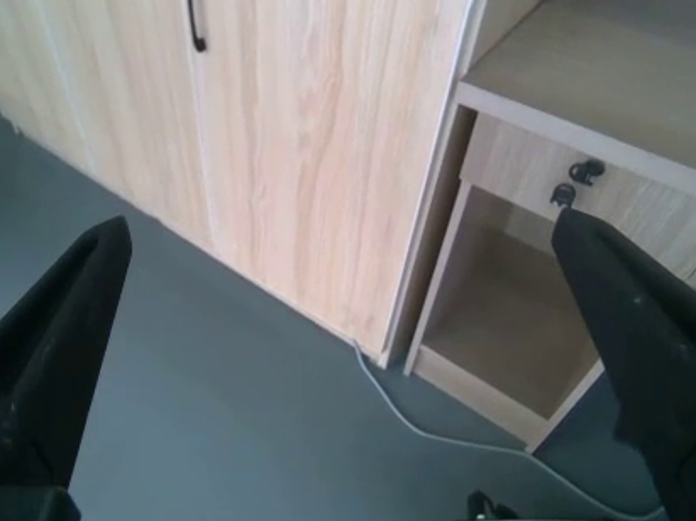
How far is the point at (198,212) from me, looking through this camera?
1108 mm
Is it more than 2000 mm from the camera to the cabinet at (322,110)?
no
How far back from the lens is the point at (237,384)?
1086 mm
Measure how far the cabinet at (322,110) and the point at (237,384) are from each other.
578 mm
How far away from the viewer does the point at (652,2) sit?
799 mm
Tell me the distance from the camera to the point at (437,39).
625 mm
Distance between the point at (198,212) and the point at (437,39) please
643 mm
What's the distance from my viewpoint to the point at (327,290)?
1032 mm
